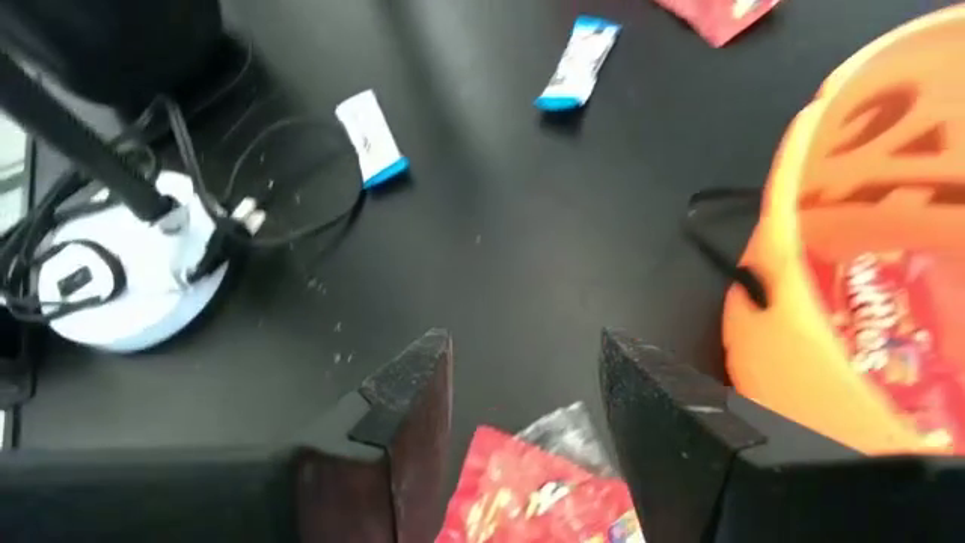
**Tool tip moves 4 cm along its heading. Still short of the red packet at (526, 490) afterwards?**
Yes

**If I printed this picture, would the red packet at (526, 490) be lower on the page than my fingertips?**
Yes

